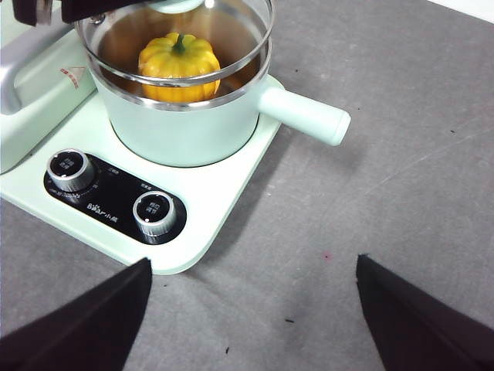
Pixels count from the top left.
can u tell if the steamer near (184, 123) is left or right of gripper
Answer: left
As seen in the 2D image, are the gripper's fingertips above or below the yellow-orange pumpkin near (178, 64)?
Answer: below
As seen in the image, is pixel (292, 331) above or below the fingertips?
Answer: below
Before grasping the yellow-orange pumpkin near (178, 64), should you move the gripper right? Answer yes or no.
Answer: no
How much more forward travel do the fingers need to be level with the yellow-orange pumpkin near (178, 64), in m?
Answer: 0.245 meters
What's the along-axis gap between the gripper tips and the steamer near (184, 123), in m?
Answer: 0.172 meters
